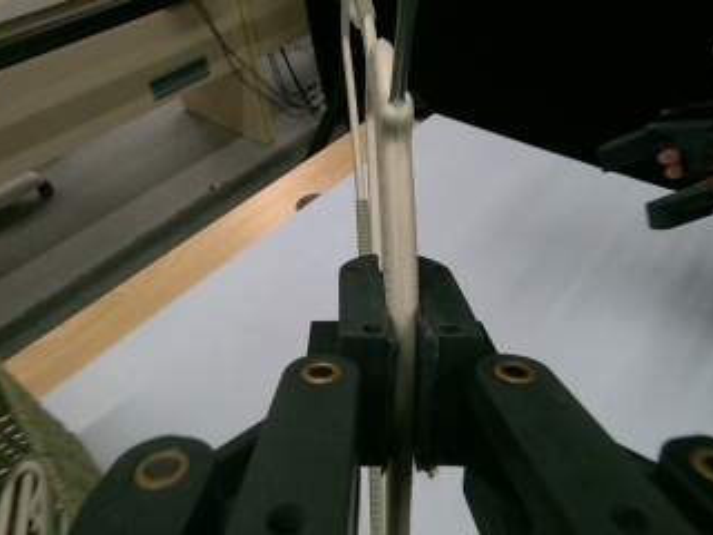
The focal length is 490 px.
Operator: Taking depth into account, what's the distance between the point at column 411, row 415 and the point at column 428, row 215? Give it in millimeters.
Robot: 499 mm.
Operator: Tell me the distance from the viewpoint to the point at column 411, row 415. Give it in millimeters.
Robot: 88 mm.
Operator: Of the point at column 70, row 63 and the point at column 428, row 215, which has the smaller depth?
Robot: The point at column 428, row 215.
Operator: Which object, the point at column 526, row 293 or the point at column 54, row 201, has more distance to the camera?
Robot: The point at column 54, row 201.
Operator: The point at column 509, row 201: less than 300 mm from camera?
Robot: No.
